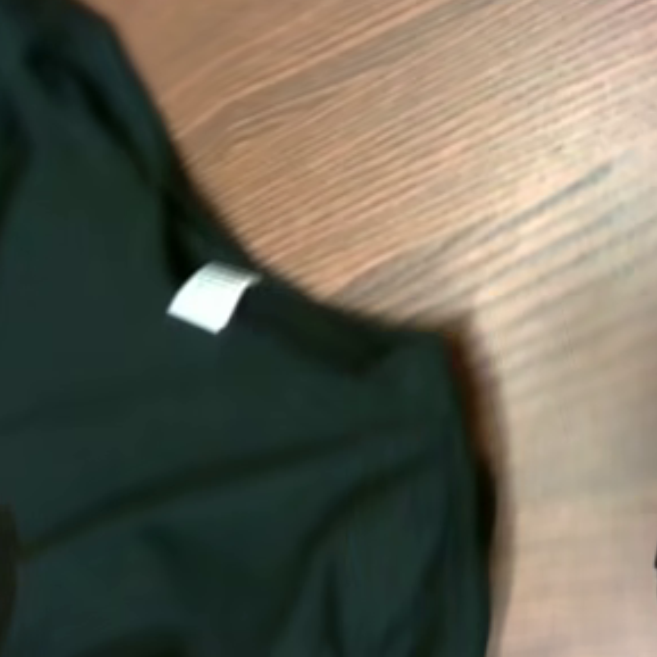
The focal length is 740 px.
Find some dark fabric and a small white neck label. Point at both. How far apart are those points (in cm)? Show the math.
Dark fabric: pixel (230, 471), depth: about 36.3 cm
Small white neck label: pixel (203, 303), depth: about 33.5 cm
Difference in the image plane: about 8.5 cm
Depth difference = 36.3 - 33.5 = 2.8 cm
Distance = sqrt(difference in the image plane^2 + depth difference^2) = sqrt(8.5^2 + 2.8^2) = 8.9 cm
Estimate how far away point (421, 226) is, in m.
0.323
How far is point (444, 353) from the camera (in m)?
0.315
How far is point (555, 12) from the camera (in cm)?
29.6
